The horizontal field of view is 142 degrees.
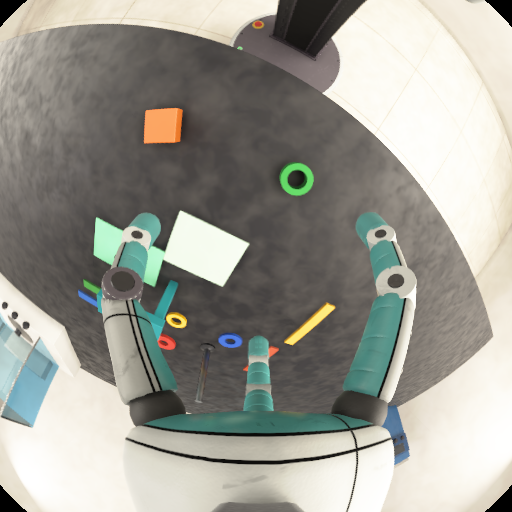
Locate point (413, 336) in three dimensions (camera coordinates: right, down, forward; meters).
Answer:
(0.606, 0.310, 0.592)

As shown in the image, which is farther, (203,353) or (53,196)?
(203,353)

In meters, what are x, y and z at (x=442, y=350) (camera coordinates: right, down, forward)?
(1.029, 0.521, 0.725)

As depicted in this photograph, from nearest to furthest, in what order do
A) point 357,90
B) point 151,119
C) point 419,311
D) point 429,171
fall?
point 151,119
point 419,311
point 357,90
point 429,171

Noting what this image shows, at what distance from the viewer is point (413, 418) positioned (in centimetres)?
147.3

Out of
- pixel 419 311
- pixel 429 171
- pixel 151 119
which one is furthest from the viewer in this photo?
pixel 429 171

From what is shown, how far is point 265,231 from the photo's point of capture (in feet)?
1.215

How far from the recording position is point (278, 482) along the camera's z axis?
1.6 centimetres

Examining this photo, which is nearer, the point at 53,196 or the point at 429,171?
the point at 53,196

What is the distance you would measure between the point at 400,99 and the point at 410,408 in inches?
126.75

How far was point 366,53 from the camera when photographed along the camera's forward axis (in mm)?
653

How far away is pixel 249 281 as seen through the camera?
434 mm

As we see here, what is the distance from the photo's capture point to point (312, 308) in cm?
48.0

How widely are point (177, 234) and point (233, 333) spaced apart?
313mm

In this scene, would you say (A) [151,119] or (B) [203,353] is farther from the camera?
(B) [203,353]

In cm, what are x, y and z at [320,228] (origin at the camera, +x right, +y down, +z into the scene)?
(11.8, -5.0, 36.5)

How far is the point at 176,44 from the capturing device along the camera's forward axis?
18.5cm

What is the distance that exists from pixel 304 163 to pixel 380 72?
120.6 centimetres

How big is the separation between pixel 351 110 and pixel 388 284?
1.265 metres

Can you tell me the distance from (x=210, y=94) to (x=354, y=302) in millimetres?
533

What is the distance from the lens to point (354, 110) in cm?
87.5

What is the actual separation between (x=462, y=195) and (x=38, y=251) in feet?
8.430

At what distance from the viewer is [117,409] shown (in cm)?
176.7
